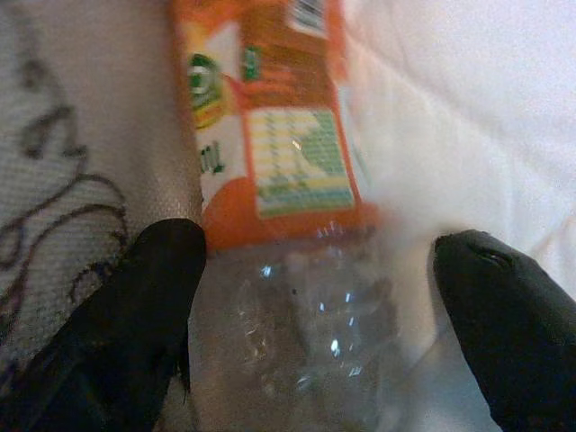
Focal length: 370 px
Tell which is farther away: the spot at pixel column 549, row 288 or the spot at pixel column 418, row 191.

The spot at pixel column 418, row 191 is further.

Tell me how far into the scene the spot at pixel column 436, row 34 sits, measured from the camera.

I'd estimate 11.0 cm.

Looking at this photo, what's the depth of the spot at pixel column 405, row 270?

Approximately 9.6 cm.

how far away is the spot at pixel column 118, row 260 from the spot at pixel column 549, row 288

About 9.2 cm, straight-line.

